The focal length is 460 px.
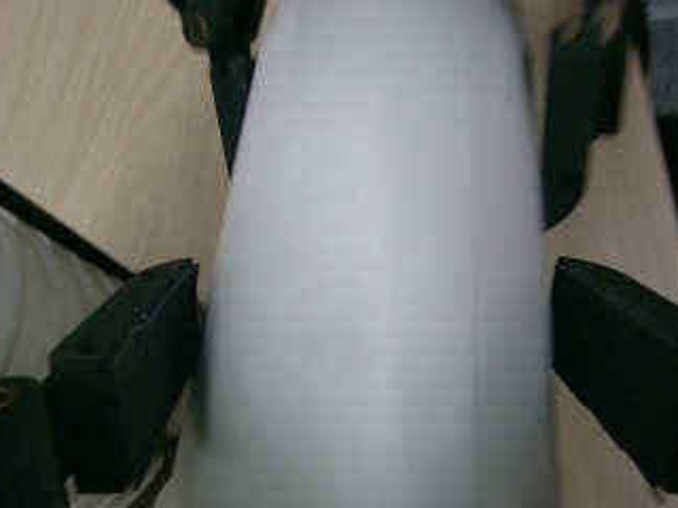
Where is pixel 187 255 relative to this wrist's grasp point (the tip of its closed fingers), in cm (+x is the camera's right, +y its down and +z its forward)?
(-7.7, -0.7, 9.8)

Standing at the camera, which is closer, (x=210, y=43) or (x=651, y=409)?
(x=651, y=409)

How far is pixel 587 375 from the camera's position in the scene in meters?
0.080

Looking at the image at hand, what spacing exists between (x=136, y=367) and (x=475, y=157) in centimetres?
6.0

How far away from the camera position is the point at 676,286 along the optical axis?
0.179 metres

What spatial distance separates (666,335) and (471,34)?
0.180 ft

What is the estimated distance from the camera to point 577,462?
0.156 metres

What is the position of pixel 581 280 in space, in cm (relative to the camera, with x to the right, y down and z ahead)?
(4.2, 0.5, 8.0)

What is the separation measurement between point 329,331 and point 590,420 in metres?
0.141

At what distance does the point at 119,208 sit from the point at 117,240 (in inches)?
0.74

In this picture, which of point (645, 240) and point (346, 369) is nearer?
point (346, 369)

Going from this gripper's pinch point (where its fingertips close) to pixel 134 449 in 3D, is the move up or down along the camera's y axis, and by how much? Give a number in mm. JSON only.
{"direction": "down", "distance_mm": 21}

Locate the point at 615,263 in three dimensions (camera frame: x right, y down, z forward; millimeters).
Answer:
(111, 4, 187)

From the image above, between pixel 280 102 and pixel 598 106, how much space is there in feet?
0.197

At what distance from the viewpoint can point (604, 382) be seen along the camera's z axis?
7.6 cm

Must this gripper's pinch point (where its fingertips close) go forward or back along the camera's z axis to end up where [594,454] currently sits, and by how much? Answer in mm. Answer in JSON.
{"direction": "forward", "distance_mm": 42}

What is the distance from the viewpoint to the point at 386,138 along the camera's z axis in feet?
0.228

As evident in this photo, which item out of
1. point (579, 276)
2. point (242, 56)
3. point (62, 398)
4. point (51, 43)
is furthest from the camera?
point (51, 43)

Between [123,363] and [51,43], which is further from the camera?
[51,43]

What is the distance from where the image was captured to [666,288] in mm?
180

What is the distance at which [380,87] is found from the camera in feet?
0.235

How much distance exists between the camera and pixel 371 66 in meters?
0.073

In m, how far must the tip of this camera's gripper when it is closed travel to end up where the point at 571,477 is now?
0.105

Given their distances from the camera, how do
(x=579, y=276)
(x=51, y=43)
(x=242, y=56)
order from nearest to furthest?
(x=579, y=276)
(x=242, y=56)
(x=51, y=43)

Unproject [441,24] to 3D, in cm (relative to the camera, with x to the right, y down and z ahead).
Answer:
(1.7, -3.8, 7.6)

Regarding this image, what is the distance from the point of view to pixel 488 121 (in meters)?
0.075
